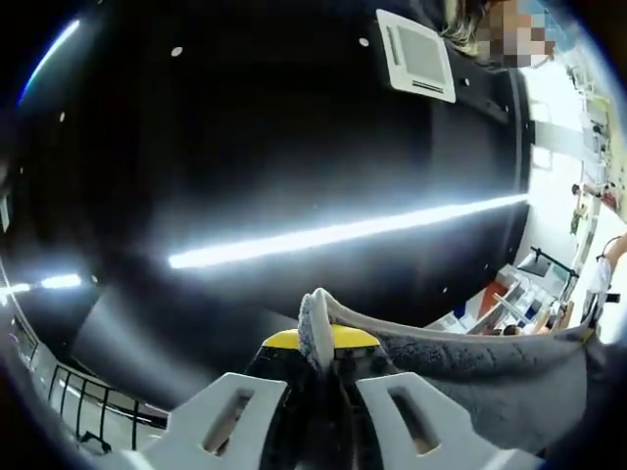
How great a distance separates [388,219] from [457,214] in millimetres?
1158

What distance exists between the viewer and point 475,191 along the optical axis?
2.317 meters

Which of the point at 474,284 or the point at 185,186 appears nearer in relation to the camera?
the point at 185,186

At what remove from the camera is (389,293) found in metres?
2.513

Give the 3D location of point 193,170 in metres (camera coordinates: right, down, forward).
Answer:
(-0.968, -0.501, 1.354)

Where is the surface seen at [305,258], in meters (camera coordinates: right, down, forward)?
(-0.118, 0.231, 1.987)

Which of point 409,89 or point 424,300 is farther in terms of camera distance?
point 424,300

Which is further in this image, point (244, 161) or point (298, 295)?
point (298, 295)

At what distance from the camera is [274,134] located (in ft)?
4.721

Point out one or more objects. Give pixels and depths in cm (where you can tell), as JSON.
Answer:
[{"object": "light strip", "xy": [343, 233], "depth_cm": 187.7}, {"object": "towel", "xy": [471, 366]}]

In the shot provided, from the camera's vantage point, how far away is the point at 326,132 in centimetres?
154.5

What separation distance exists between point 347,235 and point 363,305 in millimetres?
1093

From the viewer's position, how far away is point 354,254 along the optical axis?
6.989ft

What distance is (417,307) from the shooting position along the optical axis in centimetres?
283.7

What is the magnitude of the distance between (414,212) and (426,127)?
95.3cm

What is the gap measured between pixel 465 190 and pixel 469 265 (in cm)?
154.8

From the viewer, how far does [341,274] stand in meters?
2.182

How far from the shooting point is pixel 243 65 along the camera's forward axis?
3.573 ft
